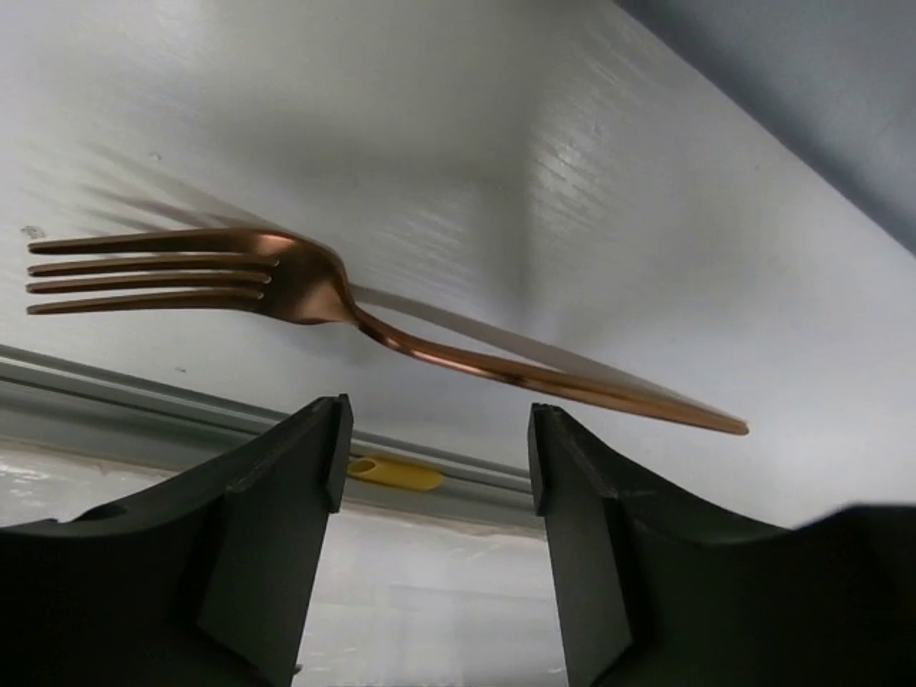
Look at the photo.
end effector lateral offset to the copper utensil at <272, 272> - 3.6 cm left
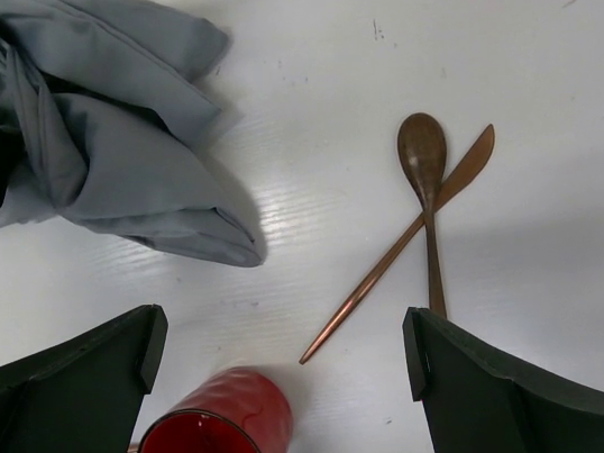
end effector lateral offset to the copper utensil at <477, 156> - 12.4 cm right
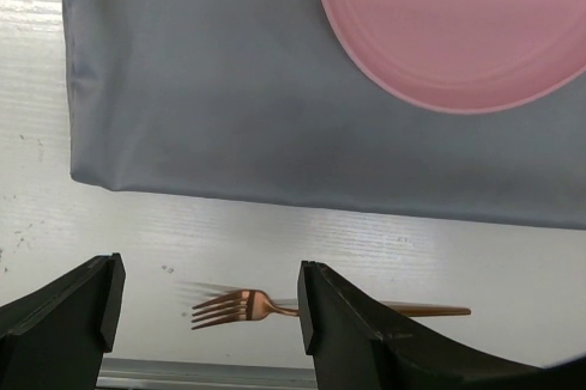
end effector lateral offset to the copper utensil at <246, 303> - 2.0 cm right
